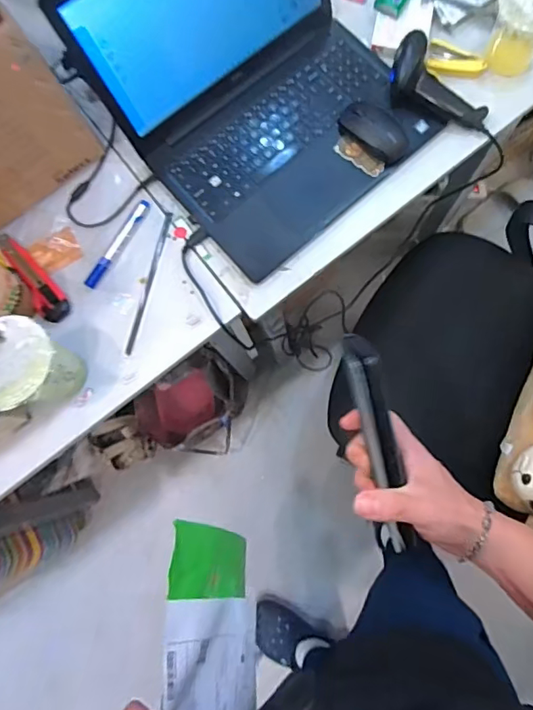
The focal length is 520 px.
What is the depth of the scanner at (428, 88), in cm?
75.4
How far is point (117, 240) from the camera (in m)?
0.720
